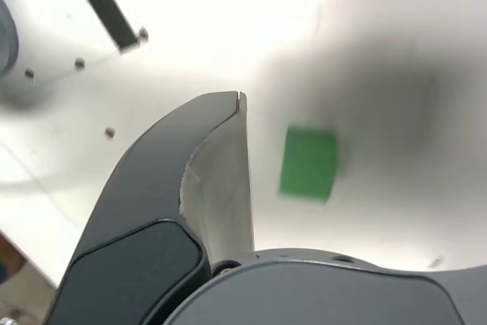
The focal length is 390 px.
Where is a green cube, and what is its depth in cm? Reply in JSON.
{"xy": [309, 162], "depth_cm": 32.7}
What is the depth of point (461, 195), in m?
0.322
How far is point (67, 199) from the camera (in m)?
0.410
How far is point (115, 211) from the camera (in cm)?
7.8
